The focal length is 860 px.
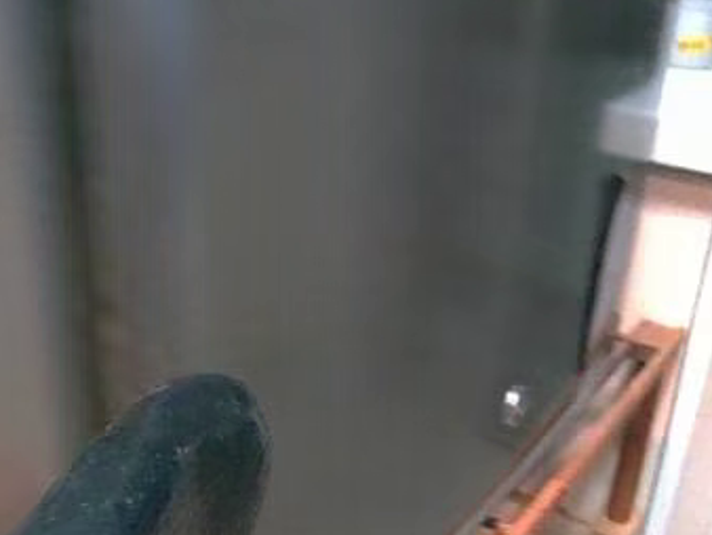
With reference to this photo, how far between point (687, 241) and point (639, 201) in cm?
11.7

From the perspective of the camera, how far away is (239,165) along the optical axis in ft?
0.728

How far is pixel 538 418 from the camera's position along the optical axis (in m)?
0.468

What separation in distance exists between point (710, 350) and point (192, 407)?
0.640 meters

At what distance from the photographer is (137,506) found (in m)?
0.069

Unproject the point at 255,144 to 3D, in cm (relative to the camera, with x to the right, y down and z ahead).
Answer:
(-2.5, -3.1, 22.5)

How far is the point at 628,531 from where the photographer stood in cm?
70.9

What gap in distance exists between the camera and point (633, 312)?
0.671 meters

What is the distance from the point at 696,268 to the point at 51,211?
54.6 cm

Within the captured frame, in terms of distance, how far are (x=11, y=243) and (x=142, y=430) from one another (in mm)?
134

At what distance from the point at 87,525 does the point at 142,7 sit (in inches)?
5.76

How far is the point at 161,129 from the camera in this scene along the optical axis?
0.663 ft

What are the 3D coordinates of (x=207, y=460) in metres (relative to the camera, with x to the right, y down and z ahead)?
(-0.014, 0.018, 0.080)

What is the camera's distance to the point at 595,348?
21.26 inches

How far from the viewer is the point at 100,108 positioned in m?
0.192

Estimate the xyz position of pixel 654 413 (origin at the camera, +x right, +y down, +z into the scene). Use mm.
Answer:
(247, 121, 684)

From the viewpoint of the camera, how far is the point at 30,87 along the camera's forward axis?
186mm

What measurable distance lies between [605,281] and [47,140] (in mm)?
403
